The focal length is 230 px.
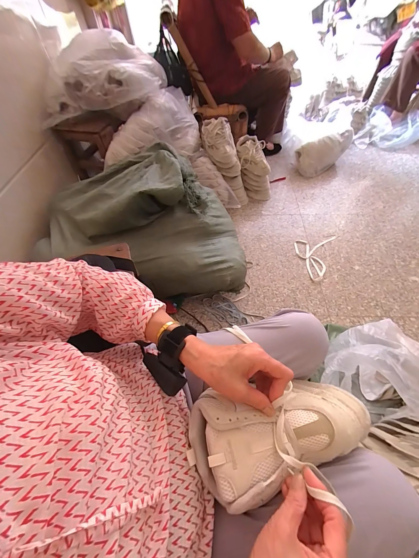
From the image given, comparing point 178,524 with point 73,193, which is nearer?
point 178,524

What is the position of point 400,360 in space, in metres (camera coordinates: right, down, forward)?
(0.474, 0.201, 0.576)

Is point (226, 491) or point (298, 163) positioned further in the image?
point (298, 163)

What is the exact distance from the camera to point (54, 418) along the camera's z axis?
0.201 m

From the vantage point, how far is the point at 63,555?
0.162 meters

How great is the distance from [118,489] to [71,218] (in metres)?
0.818

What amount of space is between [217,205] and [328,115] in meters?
1.384

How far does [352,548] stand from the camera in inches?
10.22

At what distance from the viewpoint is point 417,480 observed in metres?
0.533

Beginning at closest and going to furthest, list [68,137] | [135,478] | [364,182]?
[135,478] → [68,137] → [364,182]

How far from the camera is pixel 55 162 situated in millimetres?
1009

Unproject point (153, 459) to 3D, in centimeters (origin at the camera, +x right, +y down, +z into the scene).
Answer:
(-6.6, 21.2, 27.3)

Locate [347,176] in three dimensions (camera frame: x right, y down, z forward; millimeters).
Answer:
(858, -638, 1442)

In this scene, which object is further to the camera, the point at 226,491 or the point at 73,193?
the point at 73,193

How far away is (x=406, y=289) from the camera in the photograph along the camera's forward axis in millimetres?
970

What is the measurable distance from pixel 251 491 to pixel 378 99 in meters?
2.422

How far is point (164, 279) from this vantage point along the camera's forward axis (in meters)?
0.805

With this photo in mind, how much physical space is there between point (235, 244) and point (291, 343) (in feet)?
1.910

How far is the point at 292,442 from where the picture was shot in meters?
0.302

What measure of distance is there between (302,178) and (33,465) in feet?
5.450

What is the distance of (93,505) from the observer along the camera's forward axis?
0.199 m

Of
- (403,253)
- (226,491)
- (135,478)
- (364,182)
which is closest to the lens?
(135,478)

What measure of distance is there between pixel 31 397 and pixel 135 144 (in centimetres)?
93.6
